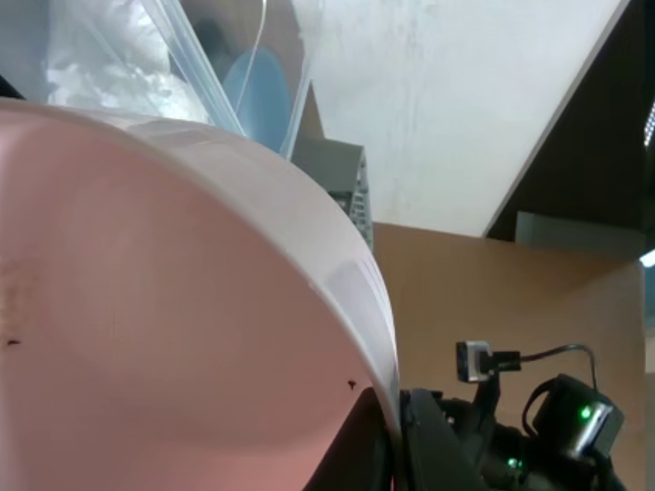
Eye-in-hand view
How much farther away does pixel (423, 228) sit than pixel (304, 480)?
(A) 102.5 inches (B) 44.4 inches (C) 29.3 inches (D) 67.5 inches
=> (B) 44.4 inches
Can you estimate how far pixel (545, 305) is from pixel (377, 222)?
(A) 37.0 inches (B) 4.5 inches (C) 9.1 inches (D) 18.4 inches
=> (D) 18.4 inches
Compare pixel (437, 474) with pixel (620, 309): which one is closer to the camera?
(A) pixel (620, 309) (B) pixel (437, 474)
=> (B) pixel (437, 474)
Tell me how far into the scene pixel (377, 222) sits, measured from the camera.
(A) 28.4 inches (B) 50.7 inches
=> (B) 50.7 inches
